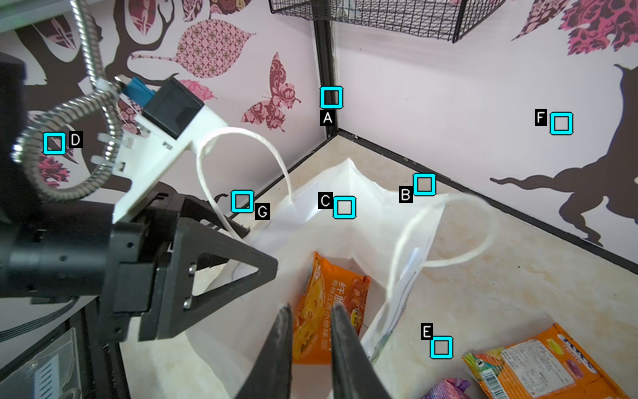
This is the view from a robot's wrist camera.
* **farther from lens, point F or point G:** point G
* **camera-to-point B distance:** 544 mm
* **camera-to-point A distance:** 687 mm
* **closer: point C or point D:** point C
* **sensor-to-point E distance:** 340 mm
